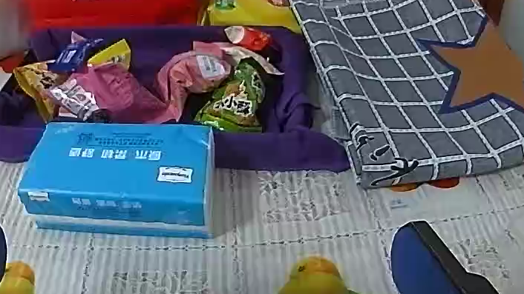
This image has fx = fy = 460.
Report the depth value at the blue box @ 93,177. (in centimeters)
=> Close to 34.9 cm.
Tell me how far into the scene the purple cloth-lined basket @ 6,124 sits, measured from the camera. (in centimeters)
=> Depth: 47.4 cm.
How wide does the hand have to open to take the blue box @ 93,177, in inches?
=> 3.6 in
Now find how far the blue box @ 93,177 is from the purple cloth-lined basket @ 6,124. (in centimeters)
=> Close to 18.3 cm.
